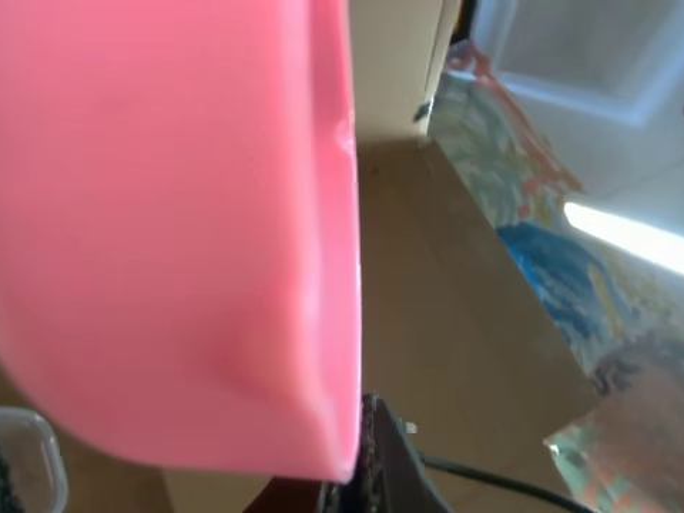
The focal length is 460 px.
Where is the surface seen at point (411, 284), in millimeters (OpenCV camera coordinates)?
(142, 57, 944)

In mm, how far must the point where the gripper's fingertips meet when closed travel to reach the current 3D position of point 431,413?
834

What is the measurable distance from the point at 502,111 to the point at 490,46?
0.417m

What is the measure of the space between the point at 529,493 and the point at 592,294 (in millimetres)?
2116

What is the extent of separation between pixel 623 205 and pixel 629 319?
0.668 meters

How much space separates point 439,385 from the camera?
0.883m

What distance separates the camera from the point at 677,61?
2.053 m

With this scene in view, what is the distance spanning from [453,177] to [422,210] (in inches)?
4.23

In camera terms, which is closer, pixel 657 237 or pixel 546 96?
pixel 657 237

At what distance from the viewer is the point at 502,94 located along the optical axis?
2935 mm

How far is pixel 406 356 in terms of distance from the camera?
900mm

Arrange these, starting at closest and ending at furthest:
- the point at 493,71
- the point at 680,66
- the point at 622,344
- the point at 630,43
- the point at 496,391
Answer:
the point at 496,391 → the point at 680,66 → the point at 630,43 → the point at 622,344 → the point at 493,71

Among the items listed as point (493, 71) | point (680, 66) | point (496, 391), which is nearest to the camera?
point (496, 391)

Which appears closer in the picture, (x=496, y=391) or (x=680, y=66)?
(x=496, y=391)

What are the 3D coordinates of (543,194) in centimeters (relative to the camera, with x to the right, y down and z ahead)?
(122.3, -37.5, 275.5)

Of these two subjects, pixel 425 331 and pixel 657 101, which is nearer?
pixel 425 331

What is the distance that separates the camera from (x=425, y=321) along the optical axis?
920 mm

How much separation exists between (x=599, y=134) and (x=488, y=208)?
709 mm

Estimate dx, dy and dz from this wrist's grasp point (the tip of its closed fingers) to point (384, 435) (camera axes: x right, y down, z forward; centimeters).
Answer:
(0.5, -0.5, -2.0)

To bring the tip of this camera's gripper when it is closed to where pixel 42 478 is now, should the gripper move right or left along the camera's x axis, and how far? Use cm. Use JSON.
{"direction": "left", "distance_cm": 30.7}

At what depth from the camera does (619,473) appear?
93.41 inches

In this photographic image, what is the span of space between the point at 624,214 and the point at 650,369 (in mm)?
889

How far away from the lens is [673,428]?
7.960ft

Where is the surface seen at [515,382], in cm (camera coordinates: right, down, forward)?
(33.7, 24.5, 88.3)

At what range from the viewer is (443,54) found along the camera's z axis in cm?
82.7

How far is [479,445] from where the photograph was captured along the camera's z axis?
852 mm

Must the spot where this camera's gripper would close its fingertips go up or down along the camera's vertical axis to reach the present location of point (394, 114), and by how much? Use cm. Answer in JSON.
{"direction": "up", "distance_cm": 31.9}
